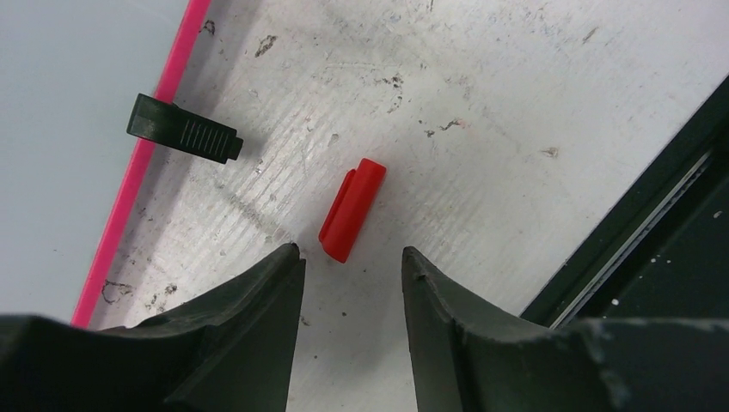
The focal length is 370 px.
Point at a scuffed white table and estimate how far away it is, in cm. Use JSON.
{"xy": [481, 112], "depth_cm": 15.2}
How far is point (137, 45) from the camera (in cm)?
14.5
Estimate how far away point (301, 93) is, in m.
0.149
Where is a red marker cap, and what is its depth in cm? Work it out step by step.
Position in the image: (352, 210)
Opposite edges: (328, 255), (373, 160)
Apparent span = √((373 − 328)² + (255 − 160)²) = 105 px
Real span ≈ 4.2 cm
Depth = focal length × real span / apparent span = 370 × 4.2 / 105 = 14.8 cm
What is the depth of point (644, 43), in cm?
15.0
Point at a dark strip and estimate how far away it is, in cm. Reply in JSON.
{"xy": [662, 240], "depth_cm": 16.2}
